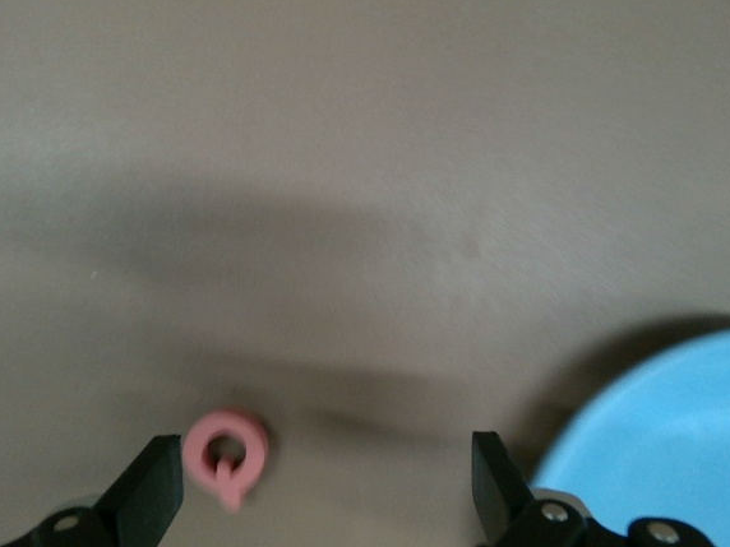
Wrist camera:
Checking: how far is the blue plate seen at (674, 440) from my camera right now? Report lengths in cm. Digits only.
20
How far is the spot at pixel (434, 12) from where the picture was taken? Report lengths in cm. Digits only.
19
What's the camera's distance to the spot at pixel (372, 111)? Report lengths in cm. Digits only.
19
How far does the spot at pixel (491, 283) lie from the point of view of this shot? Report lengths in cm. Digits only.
20
